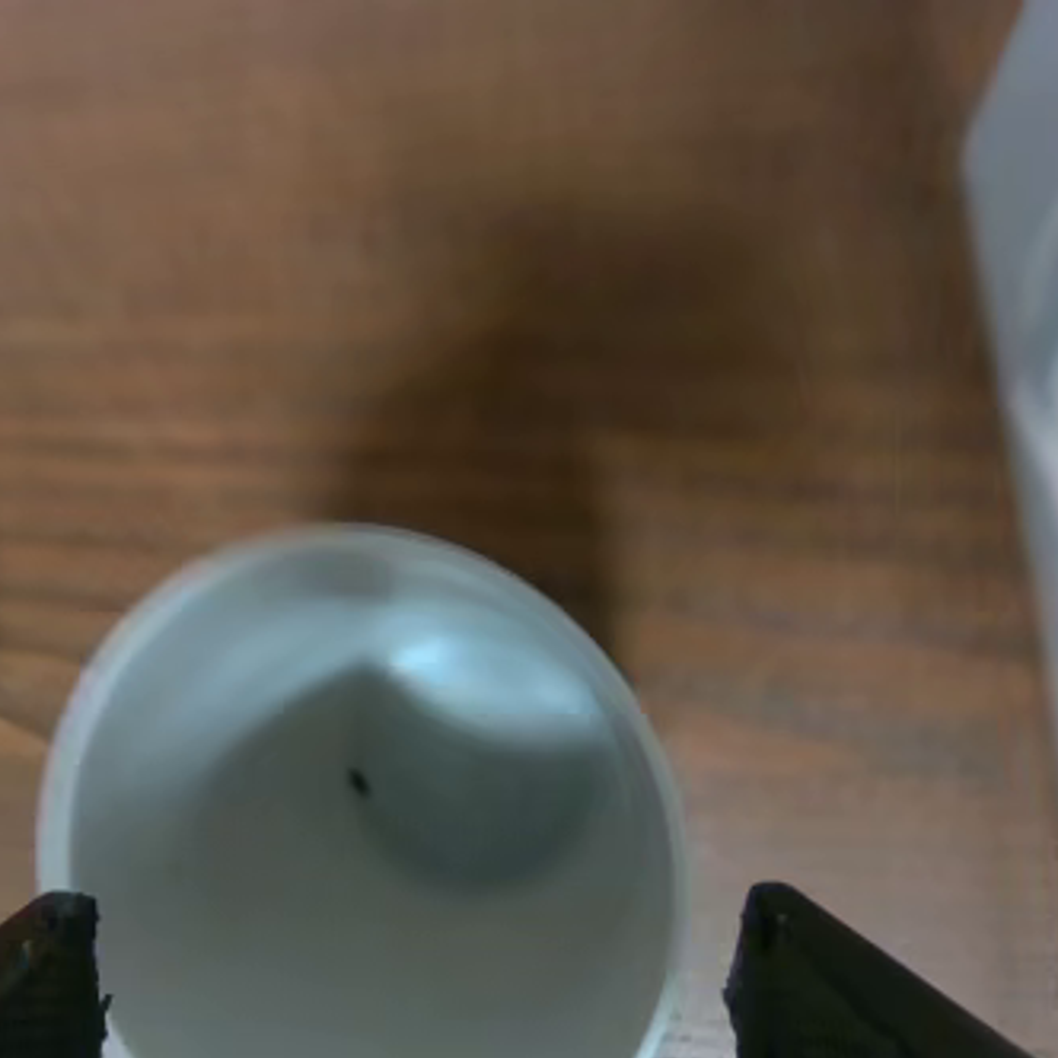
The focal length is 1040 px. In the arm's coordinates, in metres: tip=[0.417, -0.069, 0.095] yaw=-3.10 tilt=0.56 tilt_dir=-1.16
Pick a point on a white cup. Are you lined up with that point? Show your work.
White cup: at (361, 823)
Where the gripper would land: (506, 793)
Gap right in the picture ≈ -0.027 m
Gap up in the picture ≈ -0.006 m
Picture right, in the arm's axes = (cos(yaw), sin(yaw)) = (cos(-3.10), sin(-3.10)) = (-0.999, -0.042)
Picture up, in the arm's axes = (-sin(yaw), cos(yaw)) = (0.042, -0.999)
Move = gap right × picture right + gap up × picture up = -0.027 × (-0.999, -0.042) + (-0.006) × (0.042, -0.999) = (0.027, 0.007) m
New position = tip + move = (0.417, -0.069) + (0.027, 0.007) = (0.444, -0.062) m
Distance to move = √(0.027² + 0.007²) = 0.028 m
Lined up (within 0.02 m)? 0.028 ≥ 0.02, so no
